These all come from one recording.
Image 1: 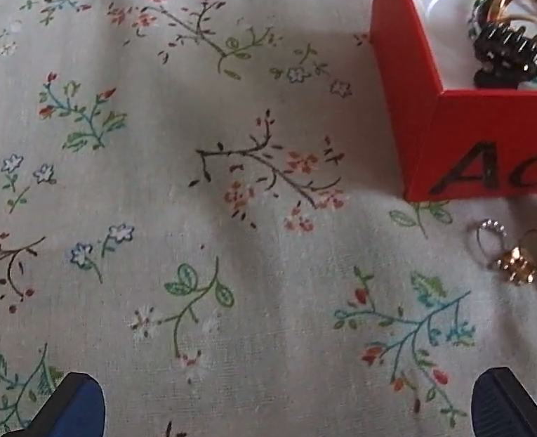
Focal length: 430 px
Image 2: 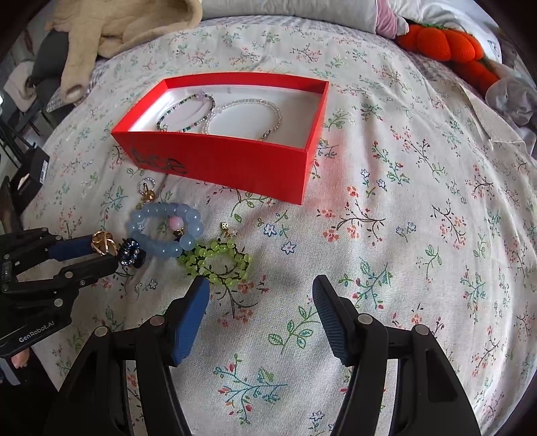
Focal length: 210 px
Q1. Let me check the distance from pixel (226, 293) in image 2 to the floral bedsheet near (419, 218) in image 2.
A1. 168 millimetres

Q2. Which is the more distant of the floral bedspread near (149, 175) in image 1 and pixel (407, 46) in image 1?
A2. the floral bedspread near (149, 175) in image 1

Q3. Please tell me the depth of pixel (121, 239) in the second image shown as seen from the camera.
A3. 156 millimetres

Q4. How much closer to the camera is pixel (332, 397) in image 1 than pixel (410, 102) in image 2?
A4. 77 millimetres

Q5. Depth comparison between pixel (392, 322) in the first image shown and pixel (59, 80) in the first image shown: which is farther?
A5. pixel (59, 80) in the first image shown

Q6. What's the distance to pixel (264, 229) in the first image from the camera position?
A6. 171 millimetres

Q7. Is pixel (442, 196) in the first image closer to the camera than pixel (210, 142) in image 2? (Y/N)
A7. N

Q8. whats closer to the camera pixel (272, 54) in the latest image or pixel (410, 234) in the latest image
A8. pixel (410, 234) in the latest image

